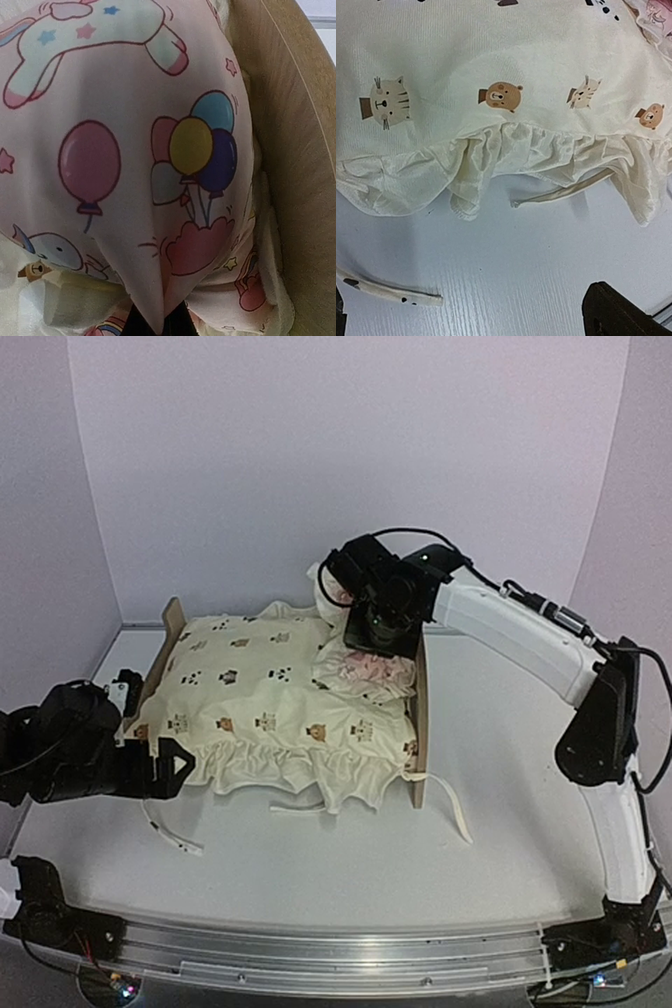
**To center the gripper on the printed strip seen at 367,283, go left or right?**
Left

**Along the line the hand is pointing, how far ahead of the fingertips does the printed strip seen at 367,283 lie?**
Around 11.2 centimeters

